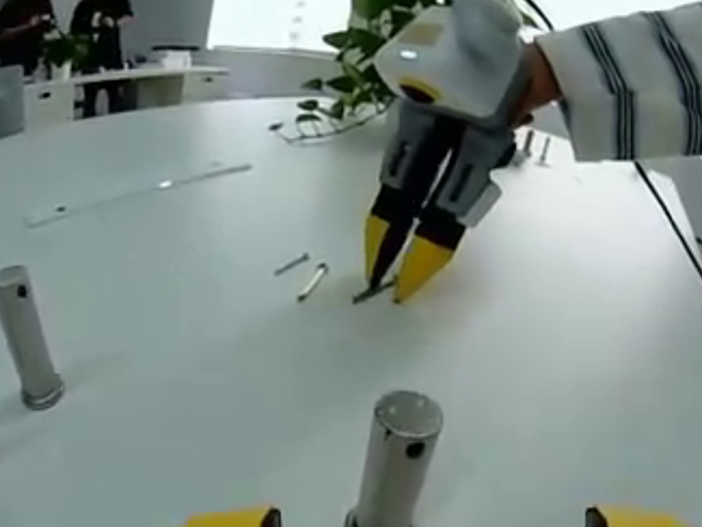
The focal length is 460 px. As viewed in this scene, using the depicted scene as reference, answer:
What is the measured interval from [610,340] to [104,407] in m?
0.325

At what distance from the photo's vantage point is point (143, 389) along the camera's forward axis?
20.0 cm

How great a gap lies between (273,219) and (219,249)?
0.270ft

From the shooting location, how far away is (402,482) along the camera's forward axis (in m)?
0.122

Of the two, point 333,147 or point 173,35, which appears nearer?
point 333,147

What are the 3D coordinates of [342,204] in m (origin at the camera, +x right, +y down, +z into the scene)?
(-0.010, -0.062, 0.475)

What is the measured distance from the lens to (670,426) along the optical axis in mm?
207

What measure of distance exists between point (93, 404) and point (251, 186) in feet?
1.138

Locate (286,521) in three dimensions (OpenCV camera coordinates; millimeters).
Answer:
(-27, 93, 148)

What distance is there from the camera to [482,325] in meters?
0.292

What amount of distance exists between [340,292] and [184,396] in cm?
13.5

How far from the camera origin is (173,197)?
17.52 inches

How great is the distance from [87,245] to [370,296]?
23.6cm

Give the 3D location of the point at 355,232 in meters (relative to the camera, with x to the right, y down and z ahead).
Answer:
(0.004, -0.028, 0.410)

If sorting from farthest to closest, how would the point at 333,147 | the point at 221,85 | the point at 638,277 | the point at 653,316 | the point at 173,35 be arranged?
the point at 173,35, the point at 221,85, the point at 333,147, the point at 638,277, the point at 653,316

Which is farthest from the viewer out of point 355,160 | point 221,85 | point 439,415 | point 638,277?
point 221,85

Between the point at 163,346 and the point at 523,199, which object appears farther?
the point at 523,199

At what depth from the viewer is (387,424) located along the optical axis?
11.6 centimetres

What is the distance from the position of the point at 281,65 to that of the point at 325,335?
11.220ft

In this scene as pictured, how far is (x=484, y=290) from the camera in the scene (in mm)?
337

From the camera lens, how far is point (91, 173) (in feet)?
1.660

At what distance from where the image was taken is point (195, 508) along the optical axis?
147mm
